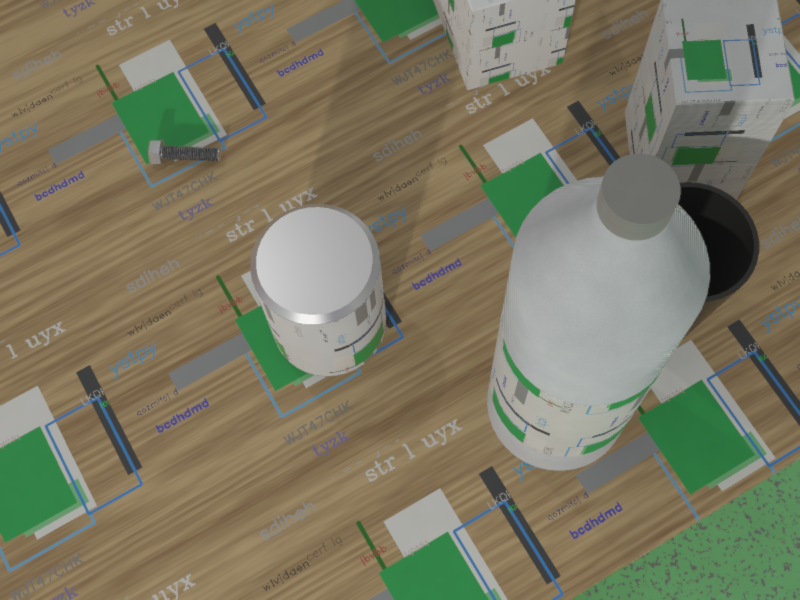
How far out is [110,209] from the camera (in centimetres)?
78.9

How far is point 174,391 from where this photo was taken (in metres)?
0.743

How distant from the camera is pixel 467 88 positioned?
2.662 feet

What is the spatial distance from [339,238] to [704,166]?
0.792 feet

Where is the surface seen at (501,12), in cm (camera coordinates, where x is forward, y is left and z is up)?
(73.5, -6.5, 18.3)

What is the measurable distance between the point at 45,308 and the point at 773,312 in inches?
18.83

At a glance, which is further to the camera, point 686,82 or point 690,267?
point 686,82

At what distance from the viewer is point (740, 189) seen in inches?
29.93

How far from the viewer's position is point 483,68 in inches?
31.21

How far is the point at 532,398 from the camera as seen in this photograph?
1.963 feet

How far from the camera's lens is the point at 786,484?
1318 mm

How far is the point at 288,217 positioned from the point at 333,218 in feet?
0.085

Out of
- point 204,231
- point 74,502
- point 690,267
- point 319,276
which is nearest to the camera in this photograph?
point 690,267

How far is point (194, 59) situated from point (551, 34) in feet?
0.835

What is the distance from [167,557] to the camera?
70.6 centimetres

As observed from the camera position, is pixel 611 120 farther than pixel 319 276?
Yes

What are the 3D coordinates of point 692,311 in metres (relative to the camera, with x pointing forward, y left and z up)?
(0.503, -0.127, -0.005)
